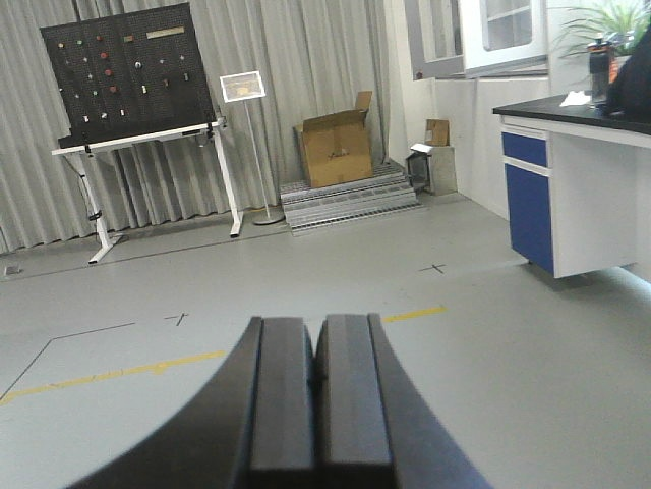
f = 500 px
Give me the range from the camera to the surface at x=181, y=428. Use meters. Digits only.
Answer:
0.08
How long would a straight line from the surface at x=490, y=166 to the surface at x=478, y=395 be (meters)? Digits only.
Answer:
1.97
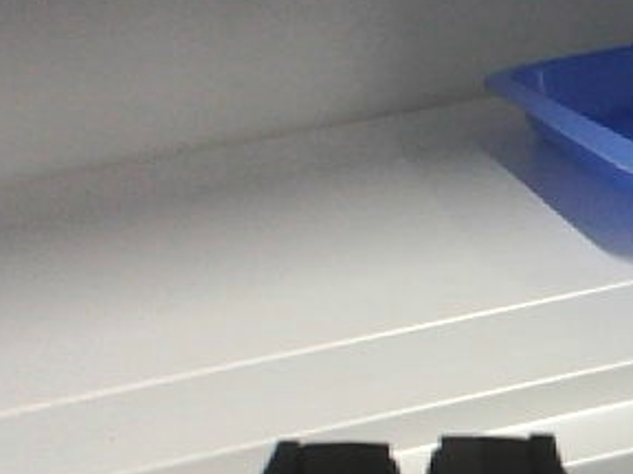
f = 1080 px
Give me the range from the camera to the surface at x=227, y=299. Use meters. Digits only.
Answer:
0.38
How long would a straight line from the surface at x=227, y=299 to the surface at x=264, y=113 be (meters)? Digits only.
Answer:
0.30
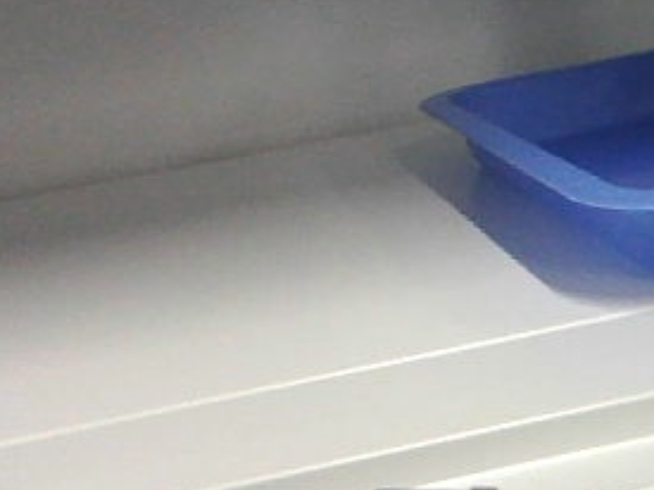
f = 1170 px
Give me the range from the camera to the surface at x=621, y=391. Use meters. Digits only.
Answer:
0.28
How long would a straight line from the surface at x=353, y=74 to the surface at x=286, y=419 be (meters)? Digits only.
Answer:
0.39
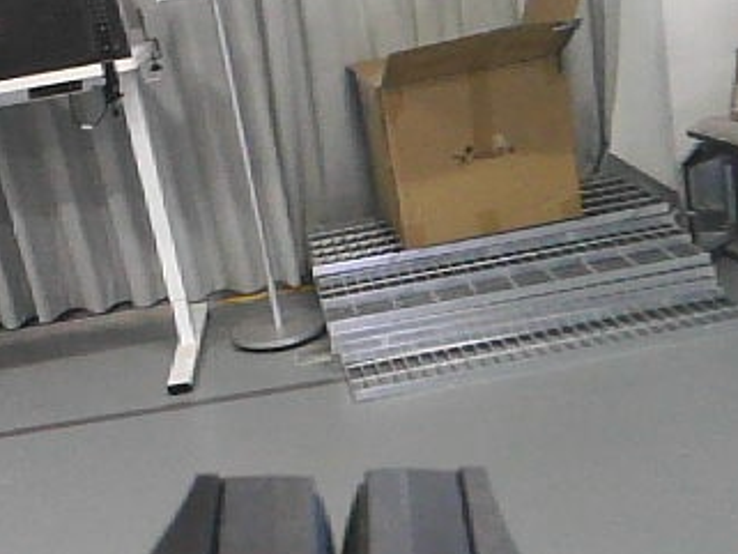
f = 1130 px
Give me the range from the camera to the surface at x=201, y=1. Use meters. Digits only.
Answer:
3.32
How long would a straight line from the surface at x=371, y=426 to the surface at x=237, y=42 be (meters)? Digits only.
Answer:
1.39
